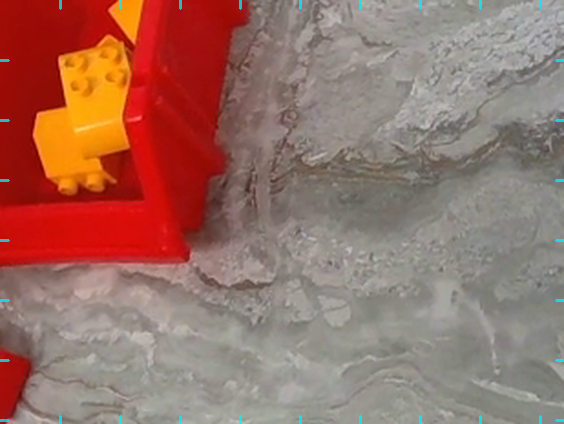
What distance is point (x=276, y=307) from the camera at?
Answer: Its depth is about 31.1 centimeters.
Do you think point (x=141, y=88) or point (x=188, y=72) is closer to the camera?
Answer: Closer: point (x=141, y=88)
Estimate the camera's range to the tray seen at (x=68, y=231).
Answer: 31.7 centimeters from the camera.
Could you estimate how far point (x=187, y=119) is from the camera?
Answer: Around 31.0 centimeters.
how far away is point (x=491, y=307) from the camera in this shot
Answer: 27.7 centimeters.
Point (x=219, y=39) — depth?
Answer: It's roughly 36.3 centimeters from the lens.
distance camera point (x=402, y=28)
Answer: Close to 34.9 centimeters.
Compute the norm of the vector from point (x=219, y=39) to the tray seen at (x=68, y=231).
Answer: 12.3 centimeters
